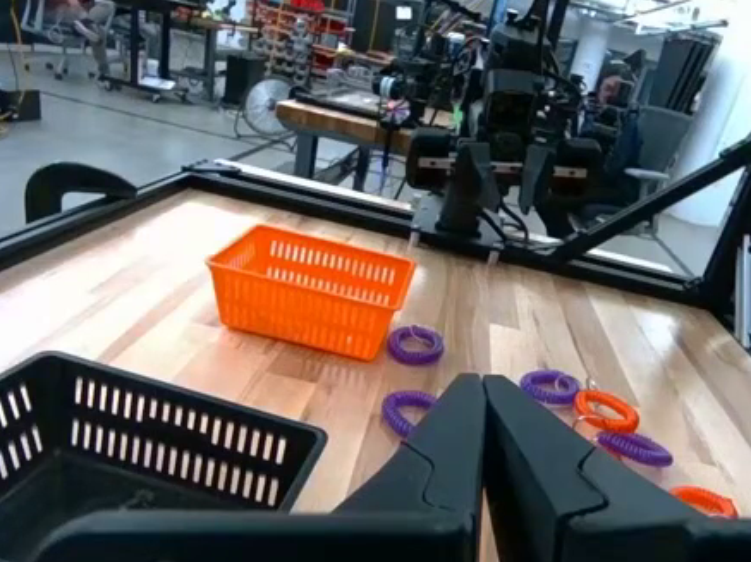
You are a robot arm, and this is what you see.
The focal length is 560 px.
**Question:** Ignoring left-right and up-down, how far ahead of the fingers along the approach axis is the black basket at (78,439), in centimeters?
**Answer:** 15.4 cm

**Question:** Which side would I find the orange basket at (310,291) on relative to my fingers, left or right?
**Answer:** left

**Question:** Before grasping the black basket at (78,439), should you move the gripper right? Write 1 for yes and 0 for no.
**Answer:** 0

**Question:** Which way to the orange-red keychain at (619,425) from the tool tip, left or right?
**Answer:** right

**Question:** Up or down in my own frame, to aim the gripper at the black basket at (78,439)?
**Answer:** down

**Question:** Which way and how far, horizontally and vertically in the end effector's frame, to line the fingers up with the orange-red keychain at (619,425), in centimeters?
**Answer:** 12.4 cm to the right / 16.8 cm down

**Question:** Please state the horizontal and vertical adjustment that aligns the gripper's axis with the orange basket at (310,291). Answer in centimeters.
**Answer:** 10.8 cm to the left / 7.5 cm down

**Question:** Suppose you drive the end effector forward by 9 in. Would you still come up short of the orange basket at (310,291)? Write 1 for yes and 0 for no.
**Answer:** 1

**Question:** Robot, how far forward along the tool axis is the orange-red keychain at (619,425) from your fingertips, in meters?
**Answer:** 0.264 m

